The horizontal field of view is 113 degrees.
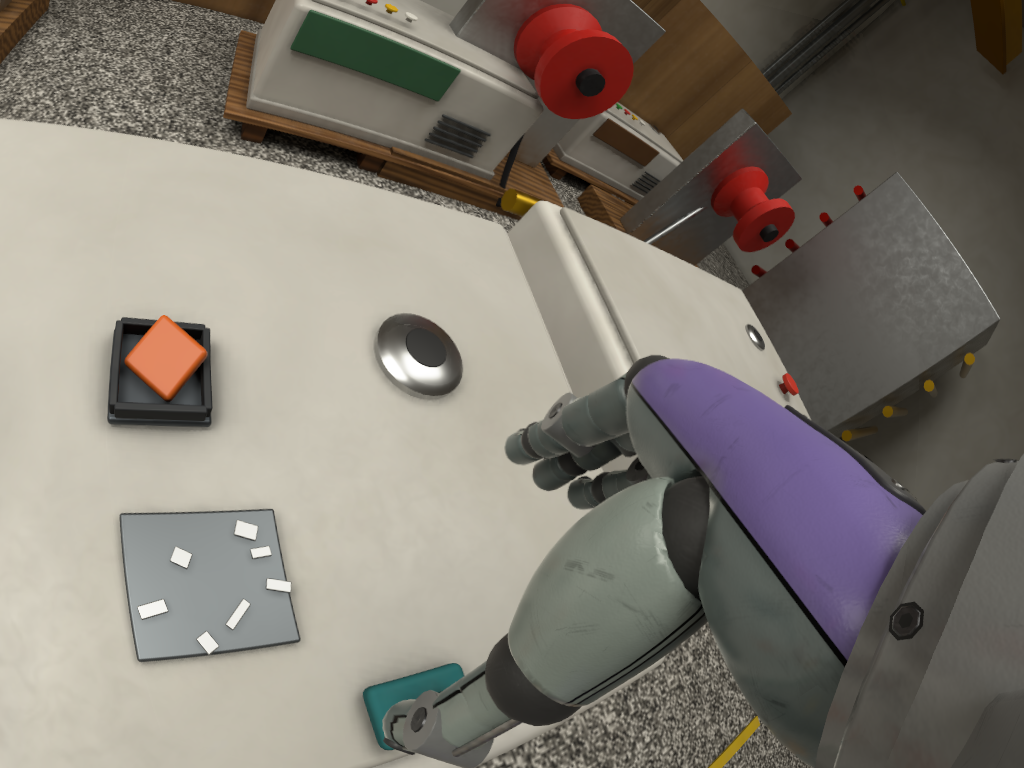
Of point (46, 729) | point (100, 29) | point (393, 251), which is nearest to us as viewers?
point (46, 729)

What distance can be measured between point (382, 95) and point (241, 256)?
162.3cm

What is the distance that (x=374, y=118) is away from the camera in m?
1.885

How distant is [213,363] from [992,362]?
18.566ft

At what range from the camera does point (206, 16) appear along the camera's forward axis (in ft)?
6.425

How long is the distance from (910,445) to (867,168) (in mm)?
2943

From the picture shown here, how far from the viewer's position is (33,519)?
10.75 inches

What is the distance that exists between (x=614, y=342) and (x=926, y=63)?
19.805ft

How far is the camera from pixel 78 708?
0.228 m

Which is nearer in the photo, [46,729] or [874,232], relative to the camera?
[46,729]

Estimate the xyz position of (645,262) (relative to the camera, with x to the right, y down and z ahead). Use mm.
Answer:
(403, -367, 1504)

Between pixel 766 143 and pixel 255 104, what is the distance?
9.094 feet

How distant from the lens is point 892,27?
12.573 feet

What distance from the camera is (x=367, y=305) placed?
2.038 ft

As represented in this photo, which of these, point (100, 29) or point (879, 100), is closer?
point (100, 29)

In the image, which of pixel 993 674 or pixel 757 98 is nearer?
pixel 993 674

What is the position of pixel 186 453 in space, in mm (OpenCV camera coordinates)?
(-287, 61, 392)

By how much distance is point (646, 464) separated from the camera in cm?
10.7

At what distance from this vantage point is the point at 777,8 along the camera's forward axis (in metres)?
3.822

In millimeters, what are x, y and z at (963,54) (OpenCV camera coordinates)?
(4888, -3567, 3254)

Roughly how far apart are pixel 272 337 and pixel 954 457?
5.540 meters

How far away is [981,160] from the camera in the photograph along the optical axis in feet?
10.963

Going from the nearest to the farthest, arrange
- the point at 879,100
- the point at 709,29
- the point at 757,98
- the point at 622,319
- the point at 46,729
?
the point at 46,729 < the point at 622,319 < the point at 709,29 < the point at 757,98 < the point at 879,100
